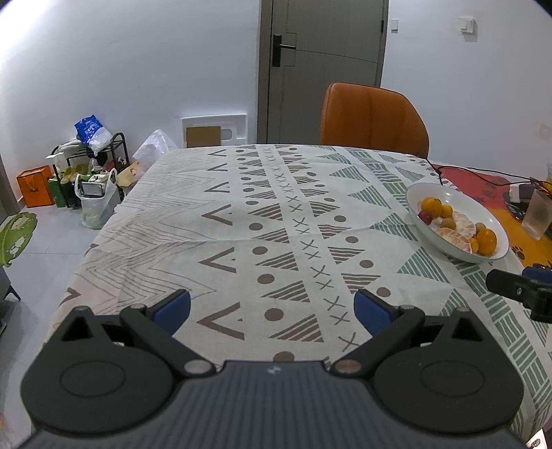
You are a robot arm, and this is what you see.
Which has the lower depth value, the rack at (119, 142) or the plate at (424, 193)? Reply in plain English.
I'd say the plate.
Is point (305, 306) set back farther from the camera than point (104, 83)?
No.
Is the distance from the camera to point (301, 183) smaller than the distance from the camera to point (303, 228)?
No.
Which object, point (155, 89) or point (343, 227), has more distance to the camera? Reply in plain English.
Farther: point (155, 89)
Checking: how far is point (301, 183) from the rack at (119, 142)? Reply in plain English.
It's about 1678 mm.
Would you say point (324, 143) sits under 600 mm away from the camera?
No.
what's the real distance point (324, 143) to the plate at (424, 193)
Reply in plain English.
It's about 434 mm.
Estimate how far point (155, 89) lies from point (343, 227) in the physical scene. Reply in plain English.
I get 1694 mm.
